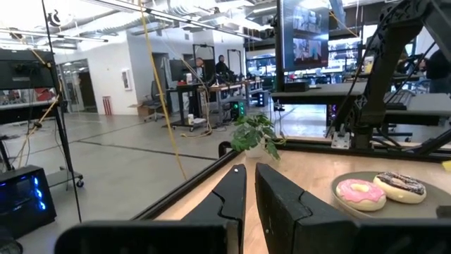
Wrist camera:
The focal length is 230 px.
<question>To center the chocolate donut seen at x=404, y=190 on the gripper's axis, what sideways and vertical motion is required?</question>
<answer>Right by 30.9 centimeters and down by 18.6 centimeters</answer>
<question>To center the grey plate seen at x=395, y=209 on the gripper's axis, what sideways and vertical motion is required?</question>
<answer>Right by 29.2 centimeters and down by 21.8 centimeters</answer>
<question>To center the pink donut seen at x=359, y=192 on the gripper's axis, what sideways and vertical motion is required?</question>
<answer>Right by 23.0 centimeters and down by 19.5 centimeters</answer>
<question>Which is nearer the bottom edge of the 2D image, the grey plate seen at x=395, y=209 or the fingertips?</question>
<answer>The grey plate seen at x=395, y=209</answer>
